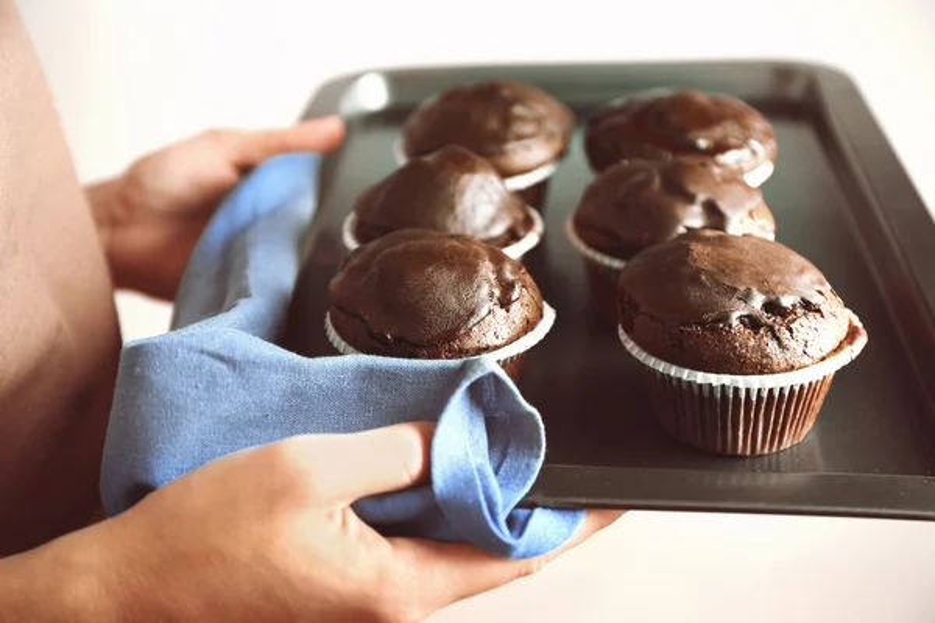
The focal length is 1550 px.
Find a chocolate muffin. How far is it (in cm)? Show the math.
Location: (734, 340)
Endpoints: (628, 262), (822, 402)
Span in the image = √((822 - 628)² + (402 - 262)²) = 239 px
Actual span ≈ 7.7 cm
Depth = focal length · actual span / span in the image = 1550 · 7.7 / 239 = 49.9 cm
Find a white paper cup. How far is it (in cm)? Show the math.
Location: (742, 399)
Endpoints: (655, 408), (826, 393)
Span in the image = √((826 - 655)² + (408 - 393)²) = 172 px
Actual span ≈ 5.6 cm
Depth = focal length · actual span / span in the image = 1550 · 5.6 / 172 = 50.5 cm
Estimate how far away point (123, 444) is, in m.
0.47
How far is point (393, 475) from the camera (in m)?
0.45
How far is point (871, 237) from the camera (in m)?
0.61
